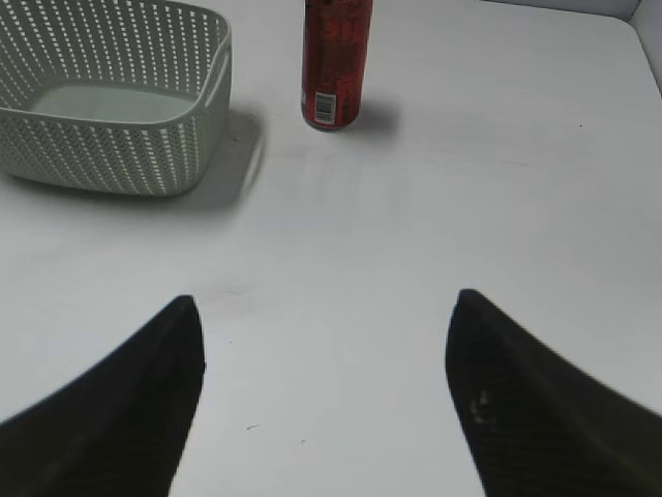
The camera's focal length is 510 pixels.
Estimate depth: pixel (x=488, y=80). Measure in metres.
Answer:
About 0.524 m from the camera.
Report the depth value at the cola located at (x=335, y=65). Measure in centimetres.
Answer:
41.2 cm, roughly.
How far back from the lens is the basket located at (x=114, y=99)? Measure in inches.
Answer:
It's 18.7 in away.
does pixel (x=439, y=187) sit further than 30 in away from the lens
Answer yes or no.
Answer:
No.
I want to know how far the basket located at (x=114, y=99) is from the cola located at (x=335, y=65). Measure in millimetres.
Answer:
The distance is about 215 mm.
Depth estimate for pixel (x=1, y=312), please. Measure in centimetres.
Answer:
Estimated at 33.8 cm.
